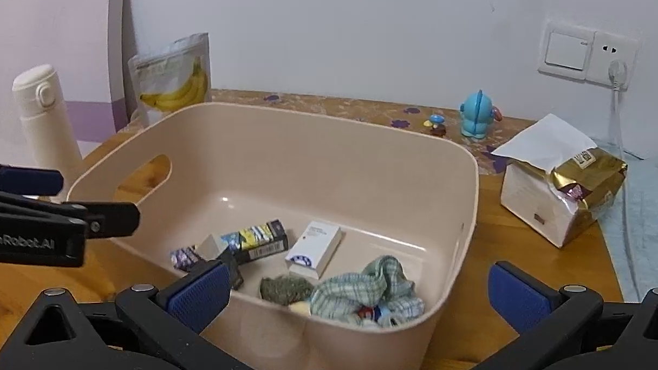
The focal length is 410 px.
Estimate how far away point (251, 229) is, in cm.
37.2
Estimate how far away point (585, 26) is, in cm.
55.7
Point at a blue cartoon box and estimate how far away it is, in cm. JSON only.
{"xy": [258, 237], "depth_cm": 36.3}
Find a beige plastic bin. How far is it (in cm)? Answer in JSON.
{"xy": [314, 142], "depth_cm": 37.9}
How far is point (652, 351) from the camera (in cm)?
5.6
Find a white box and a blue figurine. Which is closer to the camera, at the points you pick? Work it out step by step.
White box: at (314, 248), depth ≈ 36.7 cm
Blue figurine: at (477, 115), depth ≈ 57.0 cm
Comparison: 36.7 < 57.0
Answer: white box
